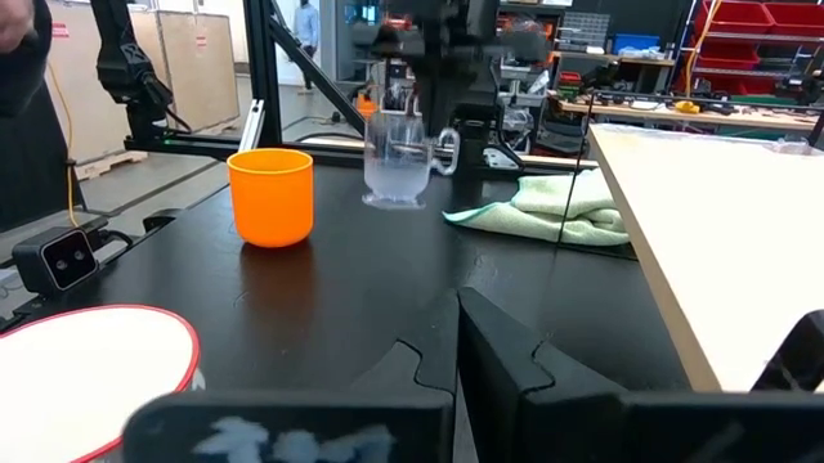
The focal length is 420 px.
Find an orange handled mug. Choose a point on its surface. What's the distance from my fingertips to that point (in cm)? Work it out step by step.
Where the fingertips would meet: pixel (455, 304), depth: about 10.9 cm
Orange handled mug: pixel (278, 220), depth: about 43.3 cm
Ahead = object depth - fingertip depth = 43.3 - 10.9 = 32.4 cm
Right of the fingertips: about -15.3 cm
Down from the fingertips: about -3.2 cm
Total distance = sqrt(ahead^2 + right^2 + down^2) = sqrt(32.4^2 + (-15.3)^2 + (-3.2)^2) = 36.0 cm
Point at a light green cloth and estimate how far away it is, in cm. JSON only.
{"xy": [528, 217], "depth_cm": 52.0}
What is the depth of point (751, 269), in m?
0.17
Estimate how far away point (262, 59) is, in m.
0.68
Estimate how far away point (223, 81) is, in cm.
372.9
